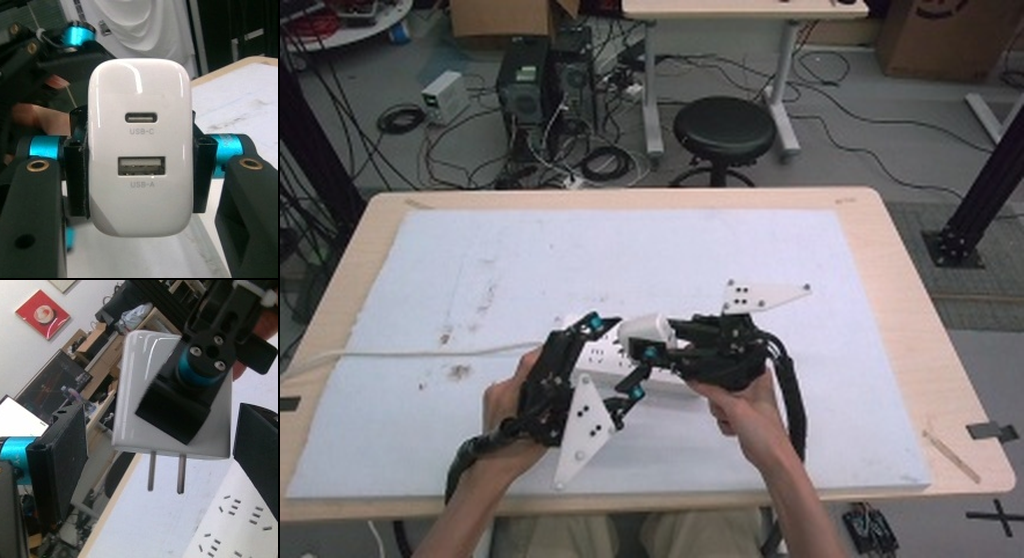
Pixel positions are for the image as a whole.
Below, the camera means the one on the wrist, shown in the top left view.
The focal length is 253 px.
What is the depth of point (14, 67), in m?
0.132
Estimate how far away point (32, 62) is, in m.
0.128
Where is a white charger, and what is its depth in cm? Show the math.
Pixel: (140, 145)
Opposite edges: (140, 58), (140, 236)
Size in the image = 236 − 58 = 178 px
Real size ≈ 6.1 cm
Depth = focal length × real size / size in the image = 253 × 6.1 / 178 = 8.7 cm
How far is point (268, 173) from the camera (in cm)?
7.2
